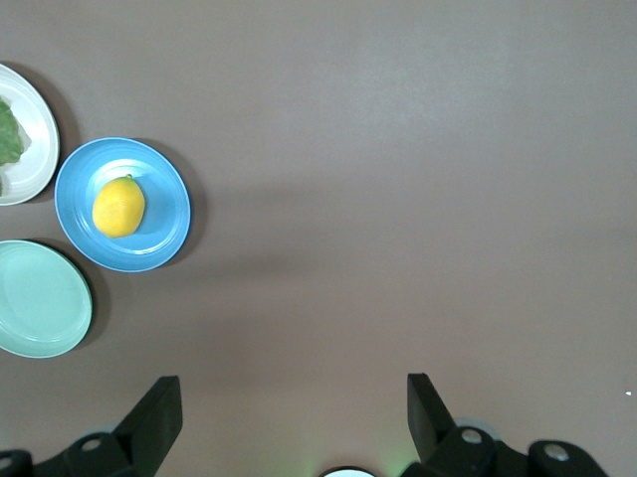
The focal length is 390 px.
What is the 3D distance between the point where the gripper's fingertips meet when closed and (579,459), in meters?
0.102

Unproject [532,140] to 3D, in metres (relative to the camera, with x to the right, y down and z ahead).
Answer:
(0.303, -0.142, 0.546)

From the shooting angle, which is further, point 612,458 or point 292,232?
point 612,458

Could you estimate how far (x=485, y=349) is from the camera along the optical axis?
0.625 meters

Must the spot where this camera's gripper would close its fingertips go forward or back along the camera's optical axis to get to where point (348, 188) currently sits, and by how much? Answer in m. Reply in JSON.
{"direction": "forward", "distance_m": 0.407}

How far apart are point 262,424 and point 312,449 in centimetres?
10.0

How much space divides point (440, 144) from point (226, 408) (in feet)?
1.836

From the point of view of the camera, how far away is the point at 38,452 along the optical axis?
2.307 ft

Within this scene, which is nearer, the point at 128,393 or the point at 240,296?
the point at 240,296

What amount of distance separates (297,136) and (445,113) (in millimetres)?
212

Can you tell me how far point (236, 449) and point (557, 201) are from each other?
2.216 feet

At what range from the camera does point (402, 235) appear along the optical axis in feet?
1.918

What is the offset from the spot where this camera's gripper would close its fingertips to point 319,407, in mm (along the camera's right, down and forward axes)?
(9, 229, 496)

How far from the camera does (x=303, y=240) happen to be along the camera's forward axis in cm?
59.2

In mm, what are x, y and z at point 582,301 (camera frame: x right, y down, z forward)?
(411, 97, 600)

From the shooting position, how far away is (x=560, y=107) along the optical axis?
53.4 cm

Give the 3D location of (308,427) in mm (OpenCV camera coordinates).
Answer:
(-23, 329, 670)

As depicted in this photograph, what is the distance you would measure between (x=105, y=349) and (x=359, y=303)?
43.8cm

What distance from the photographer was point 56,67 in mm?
544

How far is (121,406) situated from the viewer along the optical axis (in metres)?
0.674

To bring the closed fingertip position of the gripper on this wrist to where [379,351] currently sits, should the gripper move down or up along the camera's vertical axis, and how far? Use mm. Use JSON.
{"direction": "down", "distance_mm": 123}

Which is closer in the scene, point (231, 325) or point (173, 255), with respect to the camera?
point (173, 255)

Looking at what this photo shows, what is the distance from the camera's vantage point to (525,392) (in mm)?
641

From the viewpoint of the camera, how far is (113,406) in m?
0.675

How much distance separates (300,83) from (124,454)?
20.33 inches
